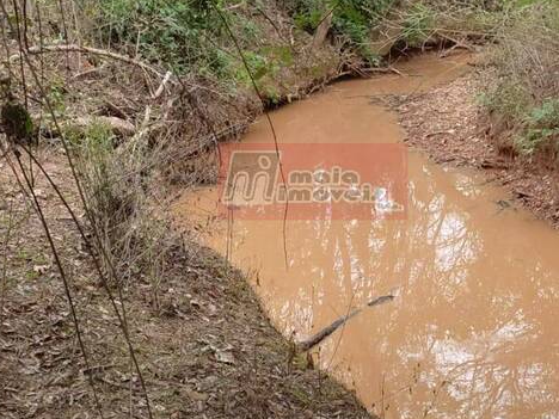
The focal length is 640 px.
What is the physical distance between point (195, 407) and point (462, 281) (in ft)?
12.7

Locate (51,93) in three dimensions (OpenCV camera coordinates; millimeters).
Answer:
(-2080, -1064, 5947)

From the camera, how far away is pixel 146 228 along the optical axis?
16.6ft

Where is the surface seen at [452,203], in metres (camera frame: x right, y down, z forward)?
(2.31, -0.08, 8.47)

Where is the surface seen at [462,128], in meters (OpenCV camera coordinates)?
(3.02, -1.34, 10.37)

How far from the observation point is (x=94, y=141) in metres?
4.93

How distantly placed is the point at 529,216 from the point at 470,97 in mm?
4258

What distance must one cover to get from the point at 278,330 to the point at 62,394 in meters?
2.24

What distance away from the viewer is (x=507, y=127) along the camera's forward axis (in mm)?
8887

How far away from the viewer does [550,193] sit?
7.75 m

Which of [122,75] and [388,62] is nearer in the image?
[122,75]

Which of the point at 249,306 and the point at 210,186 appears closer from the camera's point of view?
the point at 249,306

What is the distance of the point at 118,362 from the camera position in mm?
3889

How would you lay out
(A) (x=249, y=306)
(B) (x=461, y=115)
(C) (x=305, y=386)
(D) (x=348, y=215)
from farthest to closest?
1. (B) (x=461, y=115)
2. (D) (x=348, y=215)
3. (A) (x=249, y=306)
4. (C) (x=305, y=386)

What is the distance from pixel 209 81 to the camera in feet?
29.9

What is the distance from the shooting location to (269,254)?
6.97 meters

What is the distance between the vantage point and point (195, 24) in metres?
9.15

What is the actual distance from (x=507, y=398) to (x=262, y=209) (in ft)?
13.2

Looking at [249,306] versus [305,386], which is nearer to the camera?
[305,386]

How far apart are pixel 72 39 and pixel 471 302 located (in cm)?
563

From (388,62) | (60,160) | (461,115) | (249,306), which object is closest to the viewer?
(249,306)

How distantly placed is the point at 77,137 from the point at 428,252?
4053 millimetres

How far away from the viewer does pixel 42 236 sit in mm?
5066
